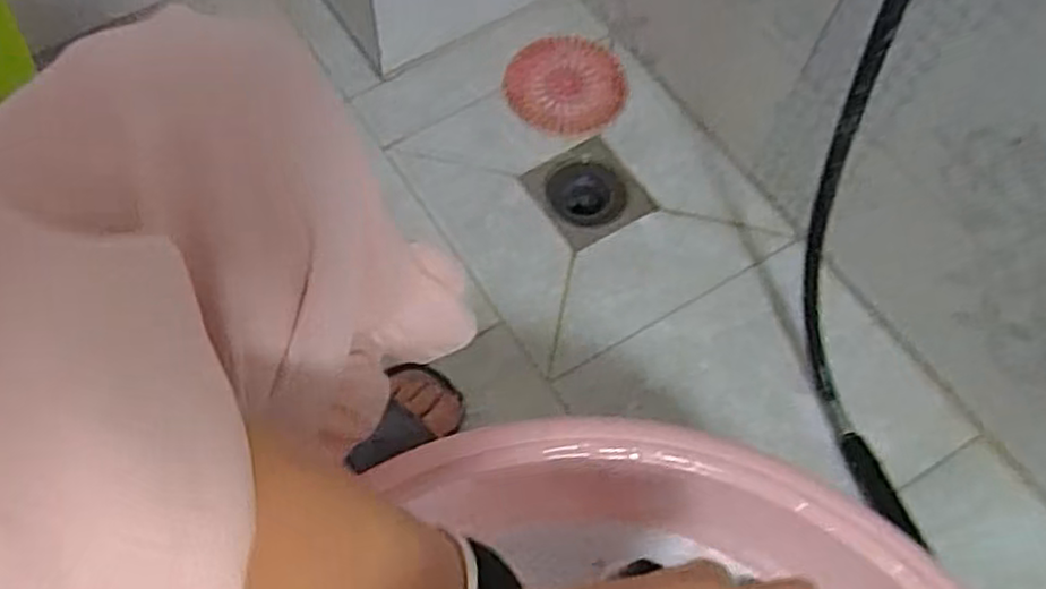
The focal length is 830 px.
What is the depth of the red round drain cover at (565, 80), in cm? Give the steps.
Endpoints: (501, 87), (629, 87)
Real span ≈ 13.9 cm
Span in pixels = 629 - 501 = 128 px
Distance = focal length · real span / span in pixels = 830 · 13.9 / 128 = 90.1 cm
